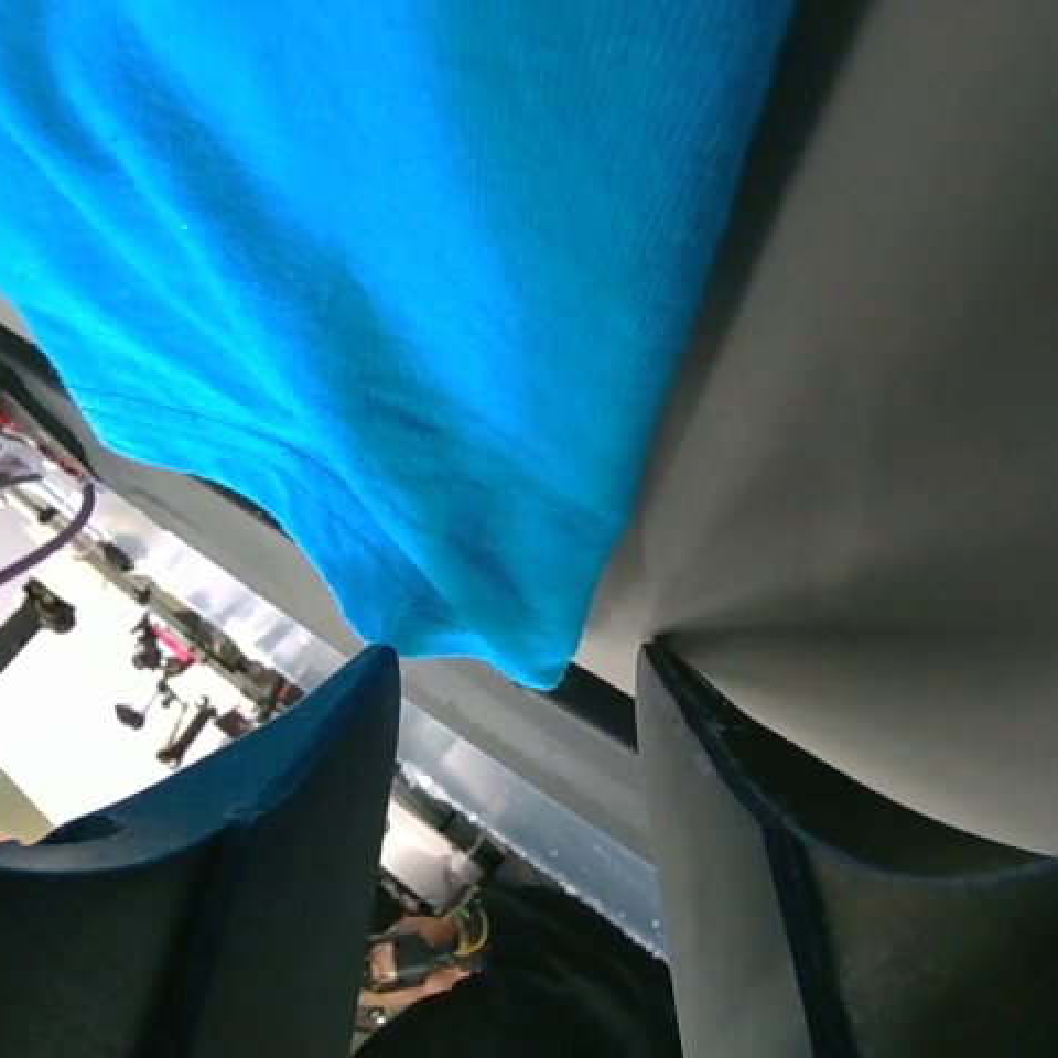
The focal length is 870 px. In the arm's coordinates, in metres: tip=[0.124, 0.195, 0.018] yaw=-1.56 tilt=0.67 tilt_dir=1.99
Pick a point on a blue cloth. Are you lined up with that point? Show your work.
Blue cloth: pixel (355, 263)
Spot straight below the gripper: (518, 653)
Offset right in the image ≈ -0.025 m
Offset up in the image ≈ 0.074 m
Image right, in the arm's axes = (cos(yaw), sin(yaw)) = (cos(-1.56), sin(-1.56)) = (0.011, -1.000)
Image up, in the arm's axes = (-sin(yaw), cos(yaw)) = (1.000, 0.011)
Move = offset right * image right + offset up * image up = -0.025 * (0.011, -1.000) + 0.074 * (1.000, 0.011) = (0.074, 0.026) m
New position = tip + move = (0.124, 0.195) + (0.074, 0.026) = (0.198, 0.221) m
Distance to move = sqrt(0.074^2 + 0.026^2) = 0.078 m
Lined up (within 0.02 m)? 0.078 >= 0.02, so no
